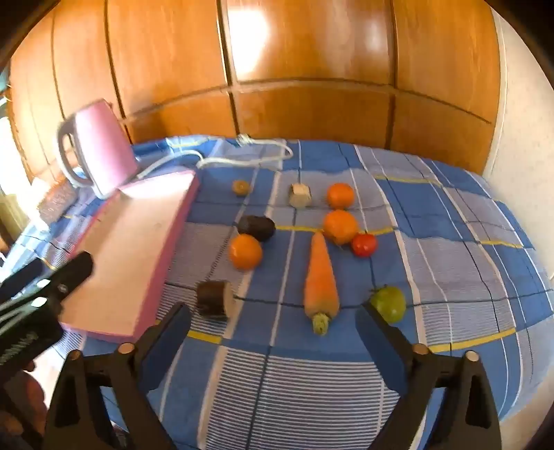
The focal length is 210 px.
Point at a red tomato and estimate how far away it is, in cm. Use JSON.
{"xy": [364, 244], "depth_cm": 21.2}
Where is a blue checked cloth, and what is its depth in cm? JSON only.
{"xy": [449, 249], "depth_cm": 21.1}
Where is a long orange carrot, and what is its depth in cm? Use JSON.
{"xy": [321, 277], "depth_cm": 18.1}
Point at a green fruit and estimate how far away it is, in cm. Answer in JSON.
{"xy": [389, 302], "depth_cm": 15.1}
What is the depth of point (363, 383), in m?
0.13
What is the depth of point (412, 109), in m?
0.36
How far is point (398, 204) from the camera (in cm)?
28.6
